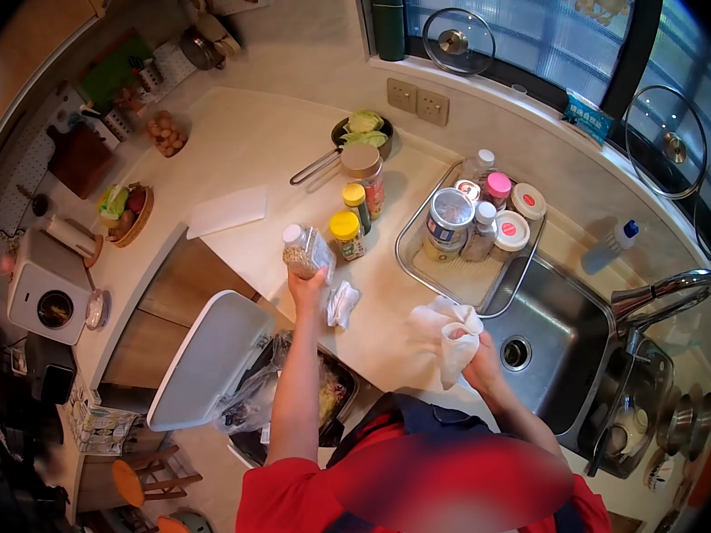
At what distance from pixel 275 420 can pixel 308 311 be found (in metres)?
0.211

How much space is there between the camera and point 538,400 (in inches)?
23.87

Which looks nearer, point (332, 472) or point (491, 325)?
point (332, 472)

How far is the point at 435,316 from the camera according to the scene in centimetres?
40.9

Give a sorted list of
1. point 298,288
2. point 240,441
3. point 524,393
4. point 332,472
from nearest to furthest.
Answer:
point 332,472 < point 298,288 < point 240,441 < point 524,393

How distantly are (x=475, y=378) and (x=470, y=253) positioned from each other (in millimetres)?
277

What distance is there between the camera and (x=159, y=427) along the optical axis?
0.399 m

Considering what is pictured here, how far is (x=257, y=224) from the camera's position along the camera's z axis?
716 mm

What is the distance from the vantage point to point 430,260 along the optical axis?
2.017 ft

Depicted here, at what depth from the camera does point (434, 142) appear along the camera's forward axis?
0.690 m

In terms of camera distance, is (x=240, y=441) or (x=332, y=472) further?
(x=240, y=441)

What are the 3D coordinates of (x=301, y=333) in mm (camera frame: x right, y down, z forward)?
(-98, 122, 489)

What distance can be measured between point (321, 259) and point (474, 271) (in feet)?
1.175

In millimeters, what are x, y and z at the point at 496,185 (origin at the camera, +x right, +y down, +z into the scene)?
(291, -168, 497)

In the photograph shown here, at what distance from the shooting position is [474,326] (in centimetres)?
37.9

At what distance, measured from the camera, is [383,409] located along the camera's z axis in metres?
0.453

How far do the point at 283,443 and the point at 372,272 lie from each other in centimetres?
40.6

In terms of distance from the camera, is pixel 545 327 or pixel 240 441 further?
pixel 545 327

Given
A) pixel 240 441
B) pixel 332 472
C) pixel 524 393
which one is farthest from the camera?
pixel 524 393

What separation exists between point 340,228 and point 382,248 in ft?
0.450

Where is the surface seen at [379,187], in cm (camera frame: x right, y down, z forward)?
(5.2, -17.6, 59.3)

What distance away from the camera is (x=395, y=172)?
0.732 meters

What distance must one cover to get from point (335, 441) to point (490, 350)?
451 mm
